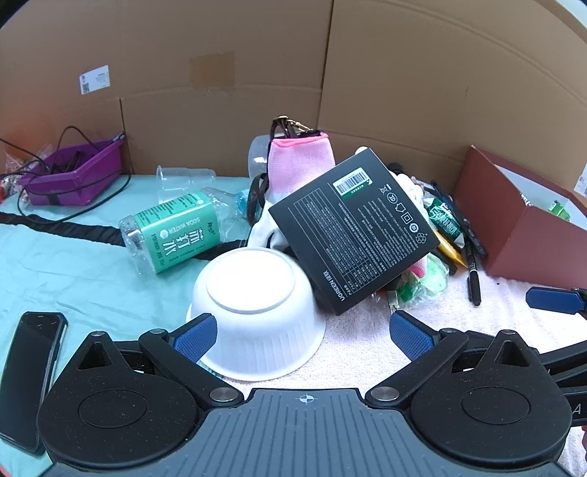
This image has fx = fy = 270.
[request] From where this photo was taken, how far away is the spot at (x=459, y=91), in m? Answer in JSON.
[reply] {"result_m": 0.30}
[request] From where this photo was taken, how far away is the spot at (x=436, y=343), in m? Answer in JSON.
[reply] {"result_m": 0.09}
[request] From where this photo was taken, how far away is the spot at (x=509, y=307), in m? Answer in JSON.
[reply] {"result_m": 0.25}
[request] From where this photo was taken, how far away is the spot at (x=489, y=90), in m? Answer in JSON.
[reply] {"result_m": 0.29}
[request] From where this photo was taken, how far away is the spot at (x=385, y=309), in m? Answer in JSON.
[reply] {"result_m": 0.24}
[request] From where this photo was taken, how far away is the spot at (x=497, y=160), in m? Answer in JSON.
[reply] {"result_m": 0.35}
